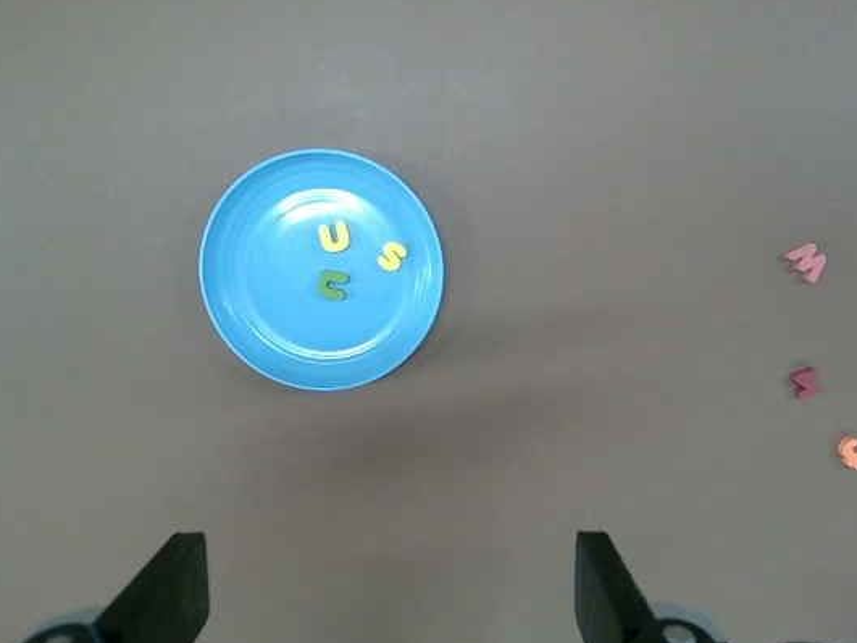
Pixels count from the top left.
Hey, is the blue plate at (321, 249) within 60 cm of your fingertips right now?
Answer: Yes
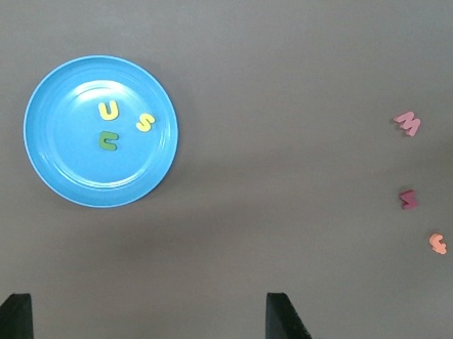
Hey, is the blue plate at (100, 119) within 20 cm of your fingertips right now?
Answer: No
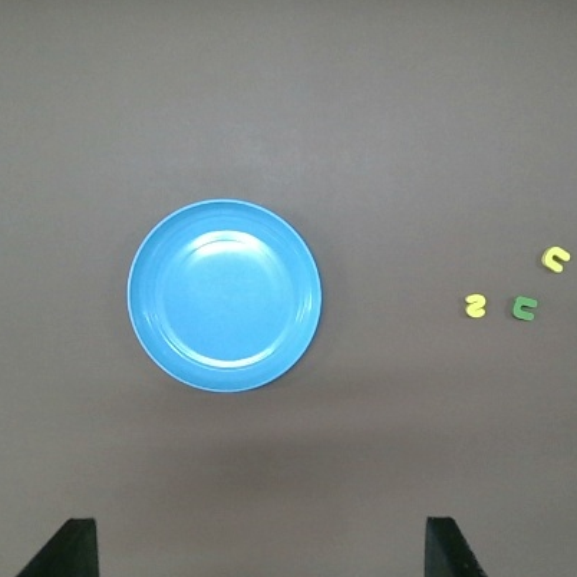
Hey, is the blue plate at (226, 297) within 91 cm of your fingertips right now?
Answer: Yes
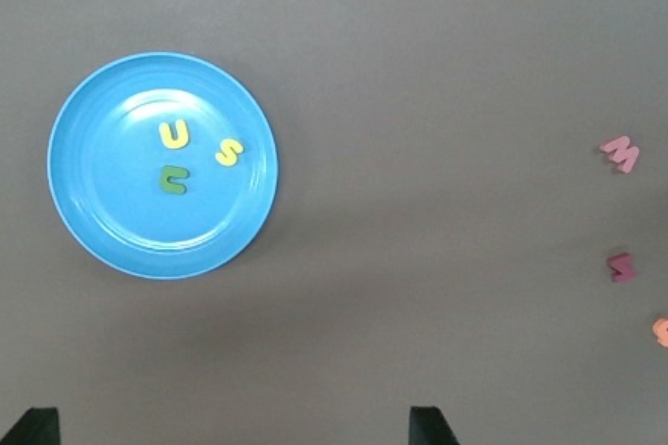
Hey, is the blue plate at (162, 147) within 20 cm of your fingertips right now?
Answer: No
